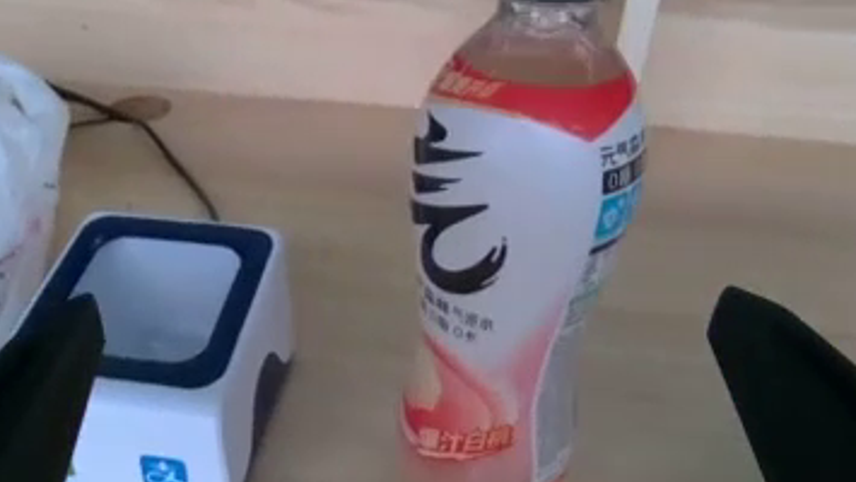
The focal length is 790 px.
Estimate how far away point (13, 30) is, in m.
0.607
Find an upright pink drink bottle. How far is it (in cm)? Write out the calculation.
Pixel: (526, 230)
Edges: (413, 189), (632, 211)
Size in the image = sqrt((632 - 413)^2 + (211 - 189)^2) = 220 px
Physical size: about 6.0 cm
Depth = focal length * physical size / size in the image = 790 * 6.0 / 220 = 21.5 cm
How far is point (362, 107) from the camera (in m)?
0.594
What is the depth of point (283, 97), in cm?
60.6
